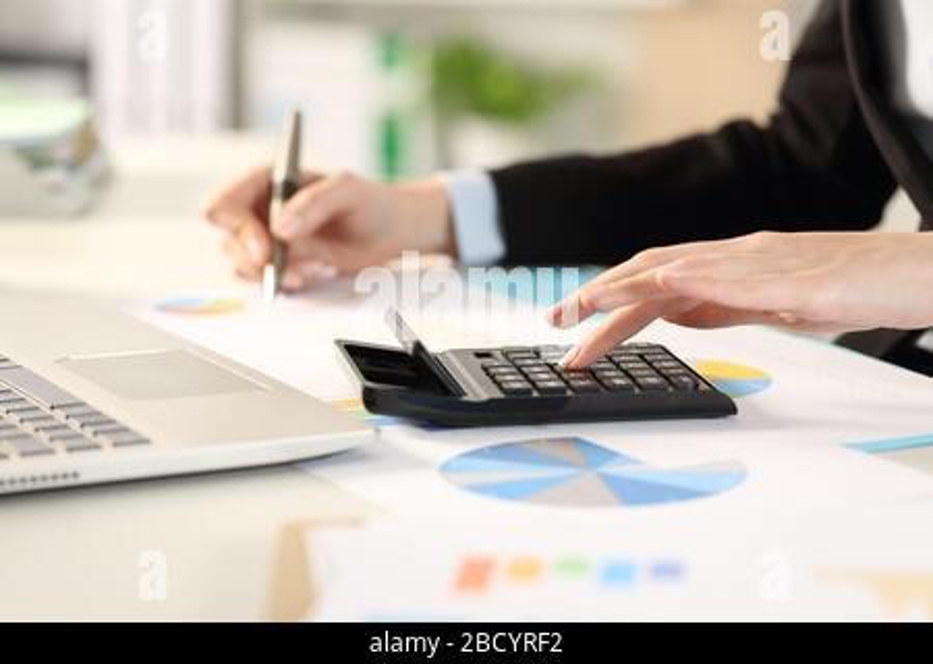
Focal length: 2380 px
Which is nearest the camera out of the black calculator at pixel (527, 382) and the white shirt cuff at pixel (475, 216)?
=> the black calculator
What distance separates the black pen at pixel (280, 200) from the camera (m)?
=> 1.46 meters
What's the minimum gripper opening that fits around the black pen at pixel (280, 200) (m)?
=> 0.01 meters
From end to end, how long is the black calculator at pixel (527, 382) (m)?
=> 0.18 meters
